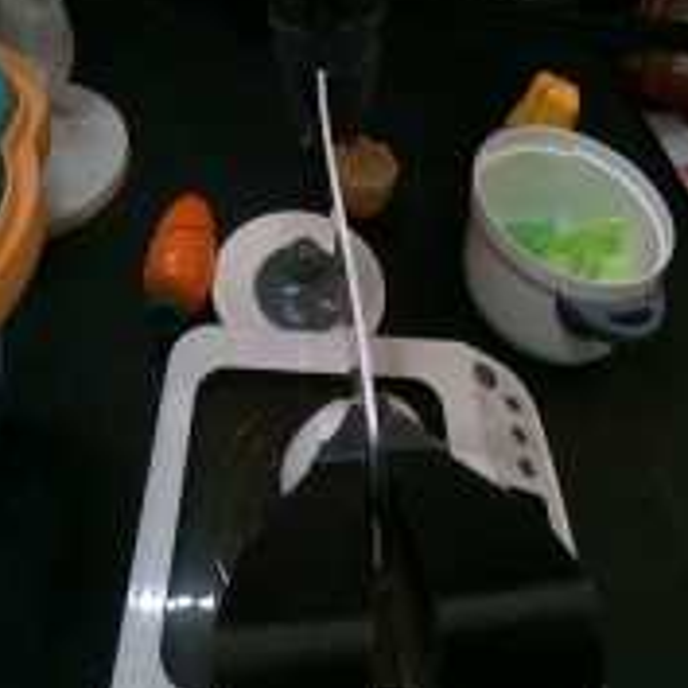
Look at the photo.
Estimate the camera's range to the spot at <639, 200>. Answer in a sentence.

That's 40.4 cm.

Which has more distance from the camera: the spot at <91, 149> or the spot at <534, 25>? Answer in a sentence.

The spot at <534, 25> is farther.

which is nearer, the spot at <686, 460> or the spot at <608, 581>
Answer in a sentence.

The spot at <608, 581> sits closer.

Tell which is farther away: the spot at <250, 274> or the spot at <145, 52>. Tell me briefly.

the spot at <145, 52>

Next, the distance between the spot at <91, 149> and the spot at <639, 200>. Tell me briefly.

Straight line: 38.1 cm.

